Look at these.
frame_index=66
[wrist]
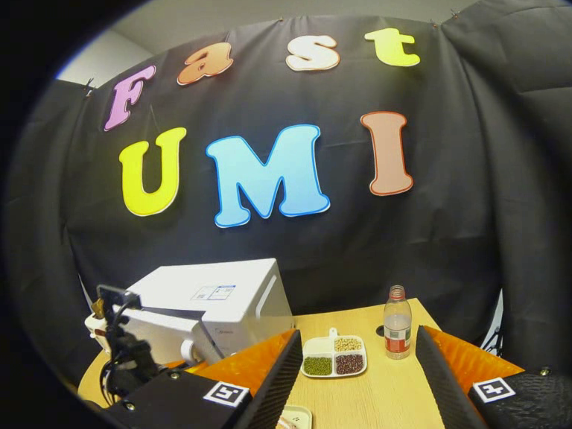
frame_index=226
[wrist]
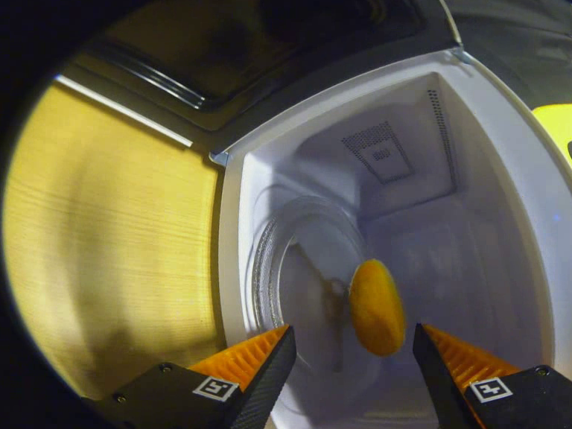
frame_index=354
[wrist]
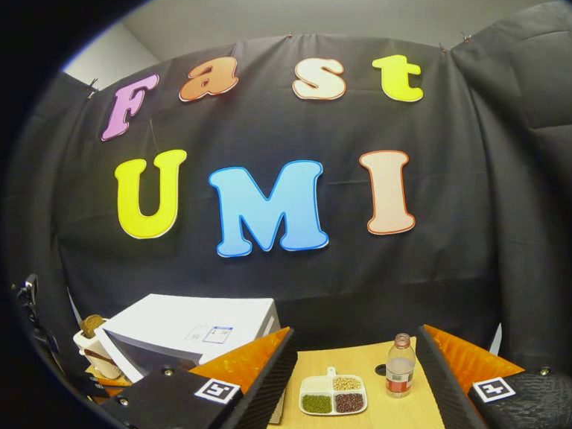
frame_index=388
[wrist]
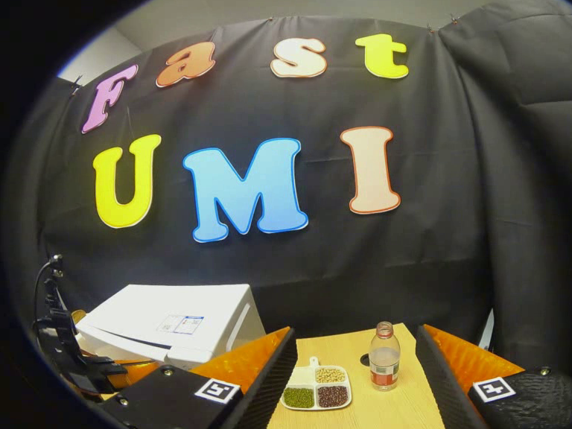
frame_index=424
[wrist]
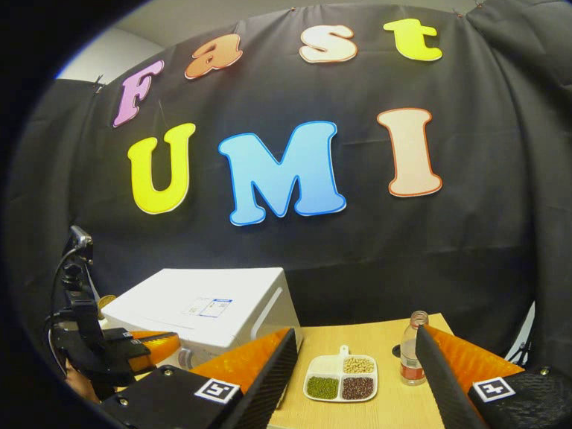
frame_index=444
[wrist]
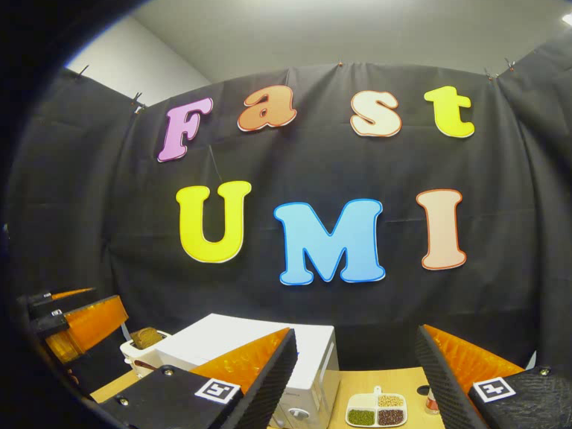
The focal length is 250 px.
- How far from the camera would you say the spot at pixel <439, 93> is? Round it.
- 26 inches
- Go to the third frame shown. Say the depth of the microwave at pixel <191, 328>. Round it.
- 15 inches
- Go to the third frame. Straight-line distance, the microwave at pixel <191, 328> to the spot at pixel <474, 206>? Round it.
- 31 inches
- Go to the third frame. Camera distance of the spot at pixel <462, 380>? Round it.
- 2 inches
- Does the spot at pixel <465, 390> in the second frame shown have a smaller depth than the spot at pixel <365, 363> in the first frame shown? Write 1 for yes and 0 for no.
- 1
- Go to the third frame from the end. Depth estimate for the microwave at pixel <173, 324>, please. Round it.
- 13 inches
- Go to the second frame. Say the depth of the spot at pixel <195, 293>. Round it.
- 8 inches
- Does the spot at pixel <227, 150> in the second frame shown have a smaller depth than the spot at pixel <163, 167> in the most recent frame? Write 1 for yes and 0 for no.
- 1
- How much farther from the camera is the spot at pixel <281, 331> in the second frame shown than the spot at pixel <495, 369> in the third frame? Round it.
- 4 inches
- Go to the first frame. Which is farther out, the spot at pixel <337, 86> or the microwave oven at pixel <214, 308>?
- the spot at pixel <337, 86>
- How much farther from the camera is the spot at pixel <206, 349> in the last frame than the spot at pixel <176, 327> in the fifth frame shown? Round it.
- 5 inches
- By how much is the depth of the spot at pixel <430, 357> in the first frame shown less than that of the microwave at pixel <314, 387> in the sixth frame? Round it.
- 9 inches
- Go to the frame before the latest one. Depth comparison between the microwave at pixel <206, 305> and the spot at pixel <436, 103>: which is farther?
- the spot at pixel <436, 103>
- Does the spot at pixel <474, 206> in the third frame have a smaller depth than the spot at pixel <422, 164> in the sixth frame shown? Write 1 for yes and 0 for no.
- 1
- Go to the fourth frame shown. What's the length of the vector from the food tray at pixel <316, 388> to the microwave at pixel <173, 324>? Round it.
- 12 inches
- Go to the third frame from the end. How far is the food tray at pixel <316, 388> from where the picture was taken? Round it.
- 14 inches
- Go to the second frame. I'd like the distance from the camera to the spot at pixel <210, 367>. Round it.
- 4 inches
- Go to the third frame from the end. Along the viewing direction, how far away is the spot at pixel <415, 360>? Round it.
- 14 inches
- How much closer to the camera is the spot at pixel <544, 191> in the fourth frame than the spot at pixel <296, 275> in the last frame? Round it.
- 15 inches
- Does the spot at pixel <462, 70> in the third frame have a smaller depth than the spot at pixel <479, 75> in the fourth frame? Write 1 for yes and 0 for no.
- 0
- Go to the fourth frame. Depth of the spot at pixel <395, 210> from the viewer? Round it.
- 22 inches
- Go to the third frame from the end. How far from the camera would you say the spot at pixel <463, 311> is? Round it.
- 20 inches
